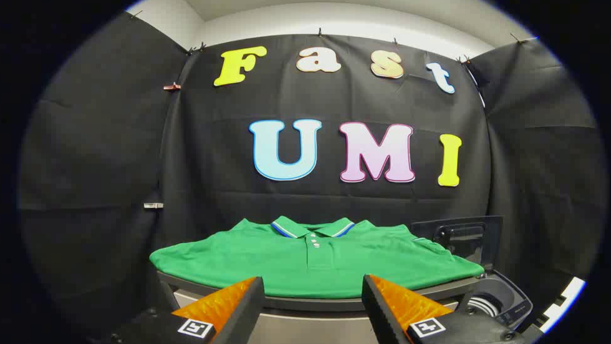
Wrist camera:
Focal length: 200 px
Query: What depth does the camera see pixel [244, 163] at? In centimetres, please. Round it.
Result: roughly 93 cm
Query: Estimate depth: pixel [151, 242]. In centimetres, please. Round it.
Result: roughly 81 cm
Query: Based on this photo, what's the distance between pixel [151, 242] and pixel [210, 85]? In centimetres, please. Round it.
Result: roughly 104 cm
